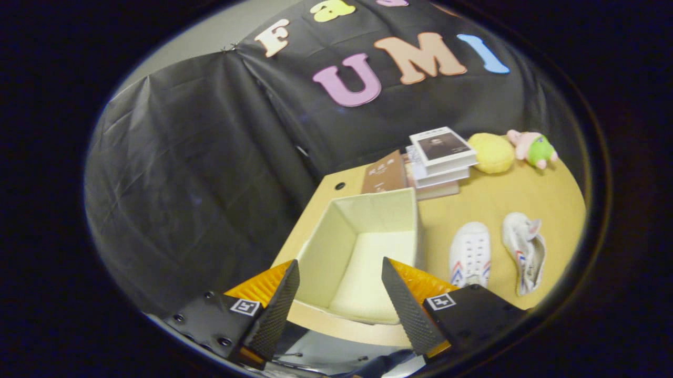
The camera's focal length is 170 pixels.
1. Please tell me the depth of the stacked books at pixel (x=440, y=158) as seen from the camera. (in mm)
about 433 millimeters
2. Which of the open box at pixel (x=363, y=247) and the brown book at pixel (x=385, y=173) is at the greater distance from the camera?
the brown book
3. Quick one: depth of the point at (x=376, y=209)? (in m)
about 0.388 meters
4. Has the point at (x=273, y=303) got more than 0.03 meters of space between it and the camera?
yes
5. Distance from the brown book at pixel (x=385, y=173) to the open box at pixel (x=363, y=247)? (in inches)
about 12.3 inches
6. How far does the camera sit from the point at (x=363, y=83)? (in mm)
about 711 millimeters
